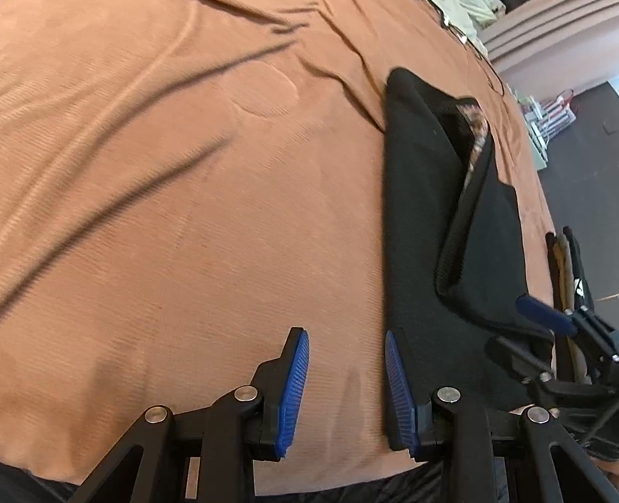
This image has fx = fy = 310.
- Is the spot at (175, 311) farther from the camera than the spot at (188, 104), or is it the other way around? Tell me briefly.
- The spot at (188, 104), it's more distant.
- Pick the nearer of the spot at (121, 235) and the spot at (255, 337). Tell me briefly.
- It's the spot at (121, 235).
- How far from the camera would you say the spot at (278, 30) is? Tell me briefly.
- 201 millimetres.
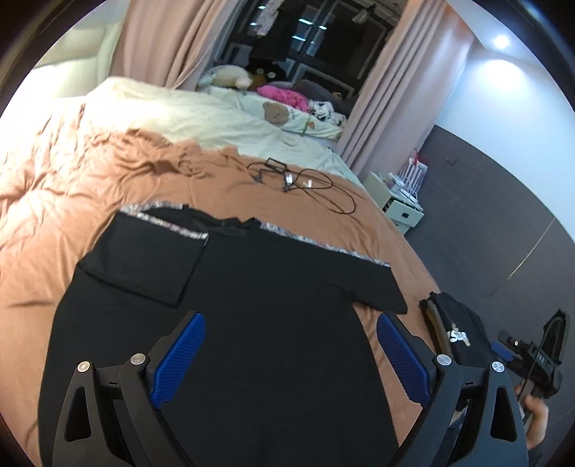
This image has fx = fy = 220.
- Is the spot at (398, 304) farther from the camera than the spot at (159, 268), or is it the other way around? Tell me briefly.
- The spot at (398, 304), it's more distant.
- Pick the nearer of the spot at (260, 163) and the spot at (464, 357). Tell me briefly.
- It's the spot at (464, 357).
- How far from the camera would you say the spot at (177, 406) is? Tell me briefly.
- 202 millimetres.
